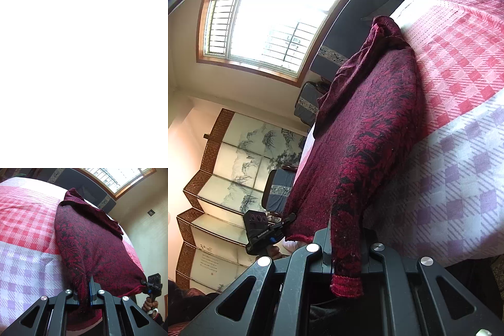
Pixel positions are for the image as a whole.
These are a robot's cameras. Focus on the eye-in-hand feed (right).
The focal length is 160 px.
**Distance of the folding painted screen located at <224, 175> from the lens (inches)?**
74.4 inches

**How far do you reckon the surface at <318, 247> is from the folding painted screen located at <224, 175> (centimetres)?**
241.2 centimetres

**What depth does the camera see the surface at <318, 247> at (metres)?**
0.082 metres

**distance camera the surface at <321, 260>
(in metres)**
0.077 metres

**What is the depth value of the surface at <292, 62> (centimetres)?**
171.5 centimetres

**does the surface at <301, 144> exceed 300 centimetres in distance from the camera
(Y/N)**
N

